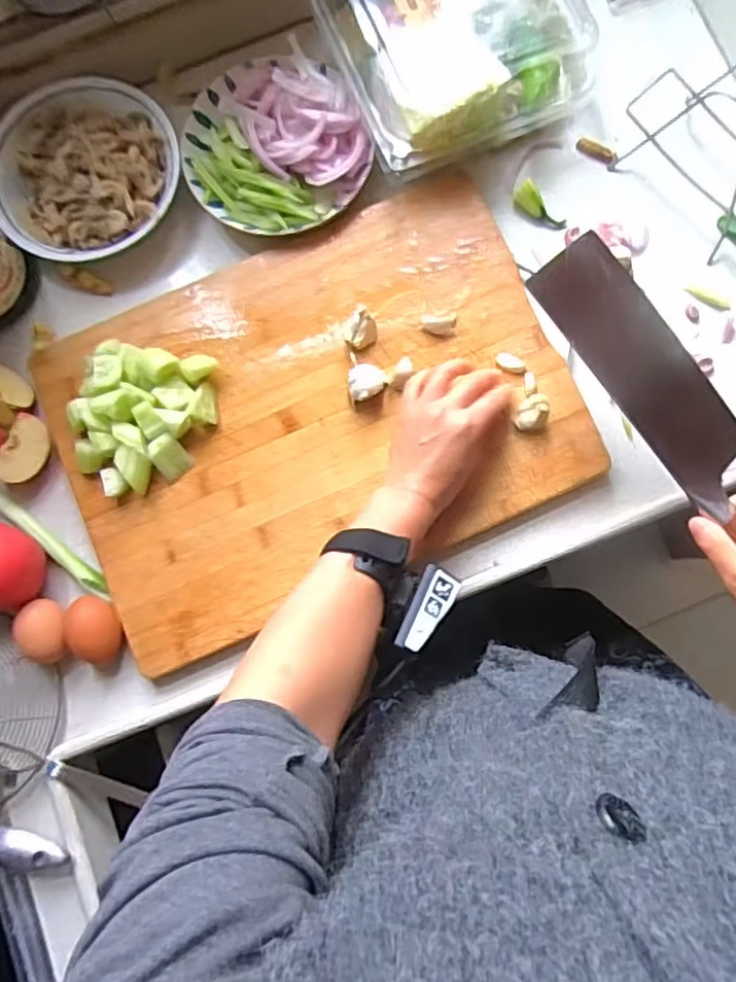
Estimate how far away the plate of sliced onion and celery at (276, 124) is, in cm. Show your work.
Edges: (189, 188), (357, 105)
True size ≈ 17.3 cm
Apparent size = √((357 − 189)² + (188 − 105)²) = 187 px
Focal length ≈ 620 px
Distance = focal length × true size / apparent size = 620 × 17.3 / 187 = 57.4 cm
